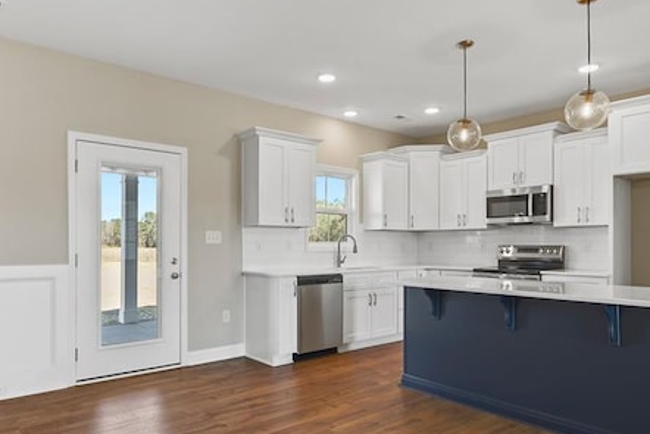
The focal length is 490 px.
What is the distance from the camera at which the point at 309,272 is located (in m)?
4.97

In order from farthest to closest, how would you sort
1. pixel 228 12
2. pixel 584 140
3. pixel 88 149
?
pixel 584 140, pixel 88 149, pixel 228 12

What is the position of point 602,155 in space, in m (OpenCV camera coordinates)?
(2.76, -0.60, 5.01)

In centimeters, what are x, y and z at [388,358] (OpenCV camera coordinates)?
(67, 147, 504)

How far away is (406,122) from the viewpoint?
254 inches

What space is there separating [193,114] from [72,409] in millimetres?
2836

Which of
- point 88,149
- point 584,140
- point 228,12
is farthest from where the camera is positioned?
point 584,140

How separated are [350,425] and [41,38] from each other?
364 centimetres

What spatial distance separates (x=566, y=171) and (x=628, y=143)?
0.73 m

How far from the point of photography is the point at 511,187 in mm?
5682

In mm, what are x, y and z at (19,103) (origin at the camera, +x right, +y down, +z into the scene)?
(-2360, -869, 3837)

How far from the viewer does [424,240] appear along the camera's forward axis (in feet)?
23.0

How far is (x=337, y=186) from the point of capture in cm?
630

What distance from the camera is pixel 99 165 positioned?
421 cm

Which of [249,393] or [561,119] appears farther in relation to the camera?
[561,119]

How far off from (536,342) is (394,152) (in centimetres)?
374

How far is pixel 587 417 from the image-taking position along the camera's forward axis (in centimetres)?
291

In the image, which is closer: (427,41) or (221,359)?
(427,41)

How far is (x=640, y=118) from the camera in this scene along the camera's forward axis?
14.8ft

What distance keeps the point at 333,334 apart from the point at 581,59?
340 centimetres

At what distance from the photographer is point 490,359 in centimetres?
343

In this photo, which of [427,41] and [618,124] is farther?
[618,124]

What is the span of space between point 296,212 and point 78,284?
2.25 m
